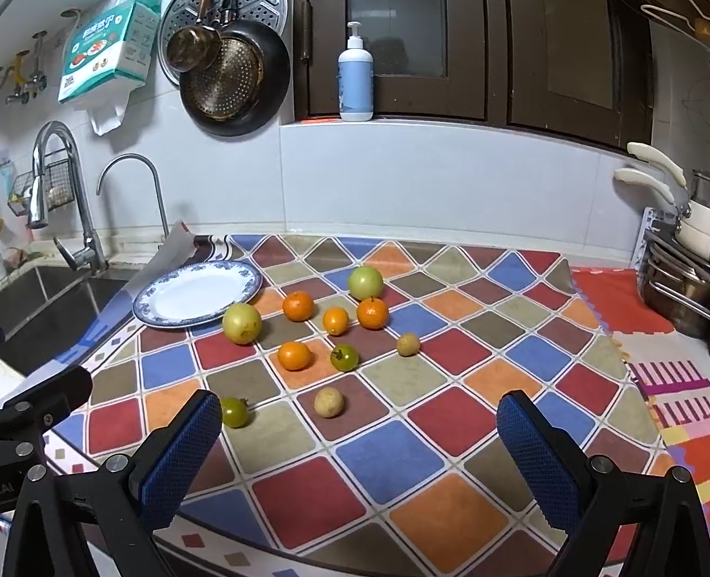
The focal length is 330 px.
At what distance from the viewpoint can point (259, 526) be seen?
0.195 meters

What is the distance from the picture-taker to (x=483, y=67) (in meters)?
0.488

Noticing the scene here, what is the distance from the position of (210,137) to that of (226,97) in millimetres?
106

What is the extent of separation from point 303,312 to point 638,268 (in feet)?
2.117

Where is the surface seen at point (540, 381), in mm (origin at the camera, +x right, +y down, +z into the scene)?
(208, 104, 324)

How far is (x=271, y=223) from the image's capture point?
2.086 feet

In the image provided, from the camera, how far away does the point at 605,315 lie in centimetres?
43.3

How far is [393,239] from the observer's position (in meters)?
0.586

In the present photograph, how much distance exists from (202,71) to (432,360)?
59.6cm

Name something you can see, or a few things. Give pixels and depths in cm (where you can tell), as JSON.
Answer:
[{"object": "soap bottle", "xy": [355, 76], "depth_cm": 48.5}, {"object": "rack", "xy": [702, 266]}, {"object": "empty blue-rimmed plate", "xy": [197, 292], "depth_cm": 50.7}, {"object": "yellow-green apple", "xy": [242, 323], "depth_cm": 37.5}]

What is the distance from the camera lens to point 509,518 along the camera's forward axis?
0.629 feet

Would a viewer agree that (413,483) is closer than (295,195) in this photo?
Yes

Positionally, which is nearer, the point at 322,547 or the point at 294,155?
the point at 322,547

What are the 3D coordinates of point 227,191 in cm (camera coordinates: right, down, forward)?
(-25.4, -19.3, 61.5)

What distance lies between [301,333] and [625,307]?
0.543 metres

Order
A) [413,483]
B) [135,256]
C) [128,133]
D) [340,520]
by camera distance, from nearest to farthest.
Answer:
[340,520], [413,483], [128,133], [135,256]

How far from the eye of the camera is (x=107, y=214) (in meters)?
0.685

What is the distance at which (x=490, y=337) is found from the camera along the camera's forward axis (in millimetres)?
400
